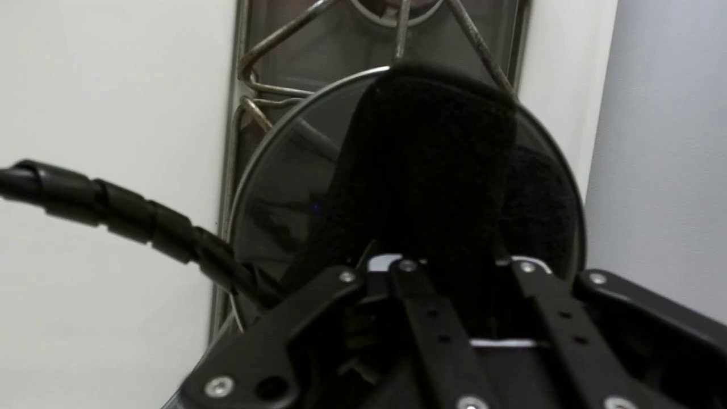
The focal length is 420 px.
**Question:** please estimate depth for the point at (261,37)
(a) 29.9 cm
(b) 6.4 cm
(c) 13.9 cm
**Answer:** a

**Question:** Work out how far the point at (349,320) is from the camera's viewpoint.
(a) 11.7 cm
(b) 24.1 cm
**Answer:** a

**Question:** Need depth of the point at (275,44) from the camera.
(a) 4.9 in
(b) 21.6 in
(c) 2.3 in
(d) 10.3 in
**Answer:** d

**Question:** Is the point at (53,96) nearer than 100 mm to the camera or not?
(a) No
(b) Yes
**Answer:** a

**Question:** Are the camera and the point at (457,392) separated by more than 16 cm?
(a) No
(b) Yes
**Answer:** a

